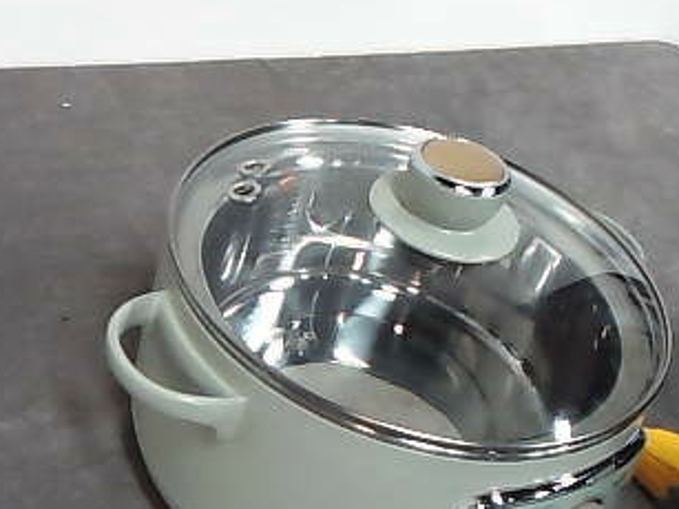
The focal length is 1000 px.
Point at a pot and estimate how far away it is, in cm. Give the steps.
Position in the image: (330, 503)
Edges: (158, 280), (633, 473)
Apparent size = √((633 - 158)² + (473 - 280)²) = 513 px
Real size ≈ 22.1 cm
Distance = focal length × real size / apparent size = 1000 × 22.1 / 513 = 43.1 cm
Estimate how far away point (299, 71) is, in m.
0.882
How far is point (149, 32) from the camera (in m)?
0.832
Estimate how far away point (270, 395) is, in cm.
38.9
